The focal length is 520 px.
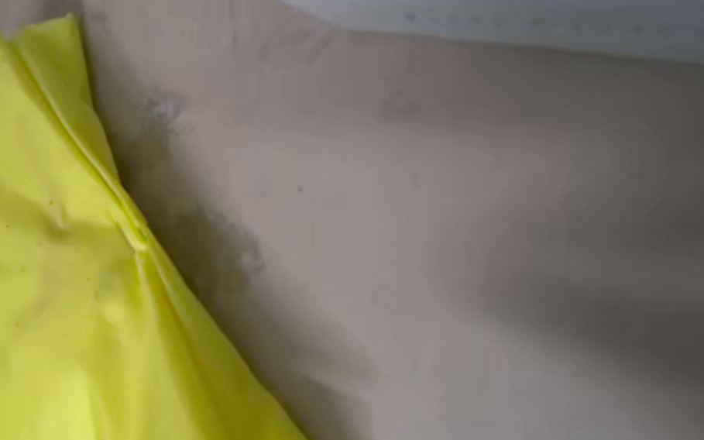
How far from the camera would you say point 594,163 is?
126 millimetres

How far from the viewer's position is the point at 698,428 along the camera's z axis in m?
0.121

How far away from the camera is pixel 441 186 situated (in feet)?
0.453

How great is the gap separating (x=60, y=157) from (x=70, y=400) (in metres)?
0.081

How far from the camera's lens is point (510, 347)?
0.438 feet

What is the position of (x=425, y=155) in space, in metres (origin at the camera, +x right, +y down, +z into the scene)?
(0.016, -0.015, 0.139)

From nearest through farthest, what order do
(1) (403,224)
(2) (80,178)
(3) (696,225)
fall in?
1. (3) (696,225)
2. (1) (403,224)
3. (2) (80,178)

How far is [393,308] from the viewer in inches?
5.69

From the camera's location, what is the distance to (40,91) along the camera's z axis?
172mm

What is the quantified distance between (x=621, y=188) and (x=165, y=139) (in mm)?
128

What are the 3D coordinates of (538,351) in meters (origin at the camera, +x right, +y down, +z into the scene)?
(0.038, 0.027, 0.131)

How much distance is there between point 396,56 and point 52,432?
6.36 inches

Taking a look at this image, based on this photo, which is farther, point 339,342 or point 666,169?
point 339,342

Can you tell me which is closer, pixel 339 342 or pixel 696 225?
pixel 696 225

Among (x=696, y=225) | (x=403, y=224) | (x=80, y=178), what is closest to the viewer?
(x=696, y=225)

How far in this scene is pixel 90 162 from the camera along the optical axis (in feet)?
0.534

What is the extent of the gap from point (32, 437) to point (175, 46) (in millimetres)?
146

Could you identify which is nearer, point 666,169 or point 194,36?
point 666,169

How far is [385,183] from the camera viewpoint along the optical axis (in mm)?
144

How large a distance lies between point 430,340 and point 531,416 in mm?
25

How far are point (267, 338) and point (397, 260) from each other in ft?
0.156

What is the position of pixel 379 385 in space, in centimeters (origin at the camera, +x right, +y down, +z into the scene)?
(0.6, 4.1, 14.7)

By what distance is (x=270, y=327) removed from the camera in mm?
161
